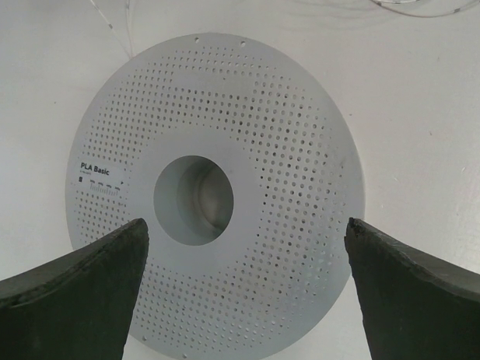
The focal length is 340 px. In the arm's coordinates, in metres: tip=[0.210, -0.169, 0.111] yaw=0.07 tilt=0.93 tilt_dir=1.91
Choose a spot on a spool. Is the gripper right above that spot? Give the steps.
Spool: pixel (215, 154)
Where the gripper would land: (269, 218)
Error right in the picture ≈ -0.033 m
Error up in the picture ≈ 0.036 m
Picture right, in the arm's axes = (cos(yaw), sin(yaw)) = (cos(0.07), sin(0.07)) = (0.998, 0.070)
Picture up, in the arm's axes = (-sin(yaw), cos(yaw)) = (-0.070, 0.998)
Move = error right × picture right + error up × picture up = -0.033 × (0.998, 0.070) + 0.036 × (-0.070, 0.998) = (-0.035, 0.034) m
Target = tip + move = (0.210, -0.169) + (-0.035, 0.034) = (0.175, -0.135) m
Distance to move = √((-0.035)² + 0.034²) = 0.049 m
Lined up (within 0.02 m)? 0.049 ≥ 0.02, so no
